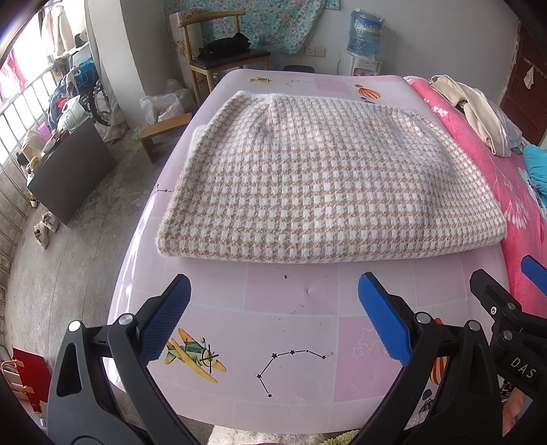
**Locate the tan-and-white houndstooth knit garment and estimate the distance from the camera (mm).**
<308, 185>, 229 mm

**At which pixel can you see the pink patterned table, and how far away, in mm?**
<291, 329>, 187 mm

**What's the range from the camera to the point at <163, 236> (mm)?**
199 mm

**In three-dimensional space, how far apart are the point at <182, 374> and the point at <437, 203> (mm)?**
346 mm

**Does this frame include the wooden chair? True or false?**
true

